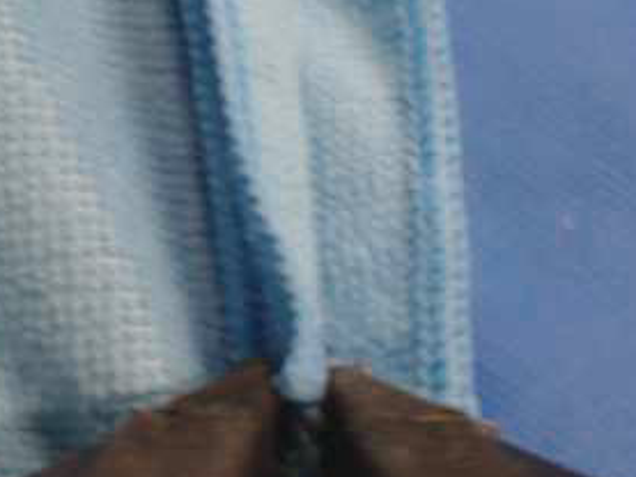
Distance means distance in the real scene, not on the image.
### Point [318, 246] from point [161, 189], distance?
19 mm

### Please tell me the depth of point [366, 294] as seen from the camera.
166 mm

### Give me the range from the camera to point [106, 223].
152 mm

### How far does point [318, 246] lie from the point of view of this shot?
166 mm

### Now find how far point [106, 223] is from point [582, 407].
67 mm

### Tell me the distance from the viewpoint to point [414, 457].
126 mm

